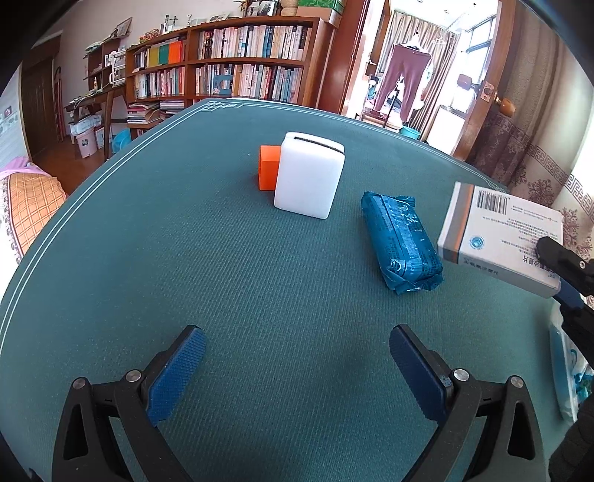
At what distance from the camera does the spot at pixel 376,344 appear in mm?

About 127mm.

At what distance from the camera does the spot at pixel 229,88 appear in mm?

About 1022mm.

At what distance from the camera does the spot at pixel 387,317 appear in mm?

About 140mm.

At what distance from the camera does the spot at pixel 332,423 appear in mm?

About 95mm.

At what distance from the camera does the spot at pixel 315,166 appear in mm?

About 149mm.

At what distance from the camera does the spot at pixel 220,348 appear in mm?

About 113mm.

